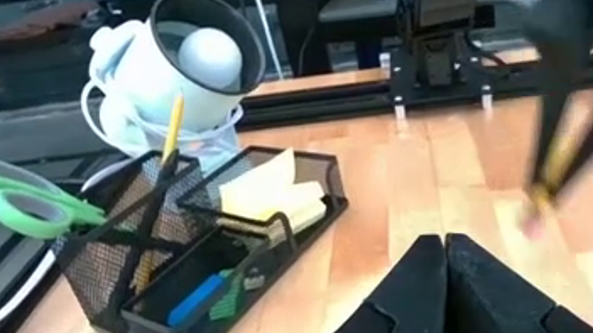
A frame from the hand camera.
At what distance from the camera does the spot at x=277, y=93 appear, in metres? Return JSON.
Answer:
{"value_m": 0.781}
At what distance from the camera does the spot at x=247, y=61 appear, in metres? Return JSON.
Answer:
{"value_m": 0.552}
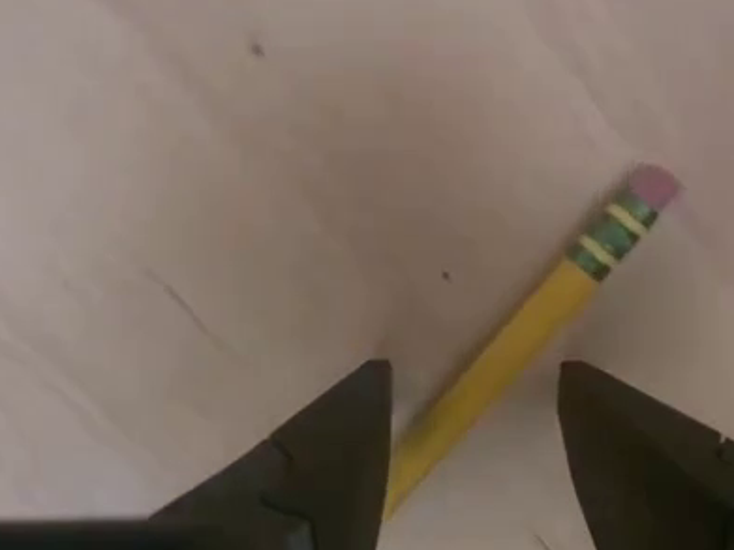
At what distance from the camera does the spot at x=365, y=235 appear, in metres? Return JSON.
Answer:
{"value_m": 0.092}
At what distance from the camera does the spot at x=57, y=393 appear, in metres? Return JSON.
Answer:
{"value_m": 0.099}
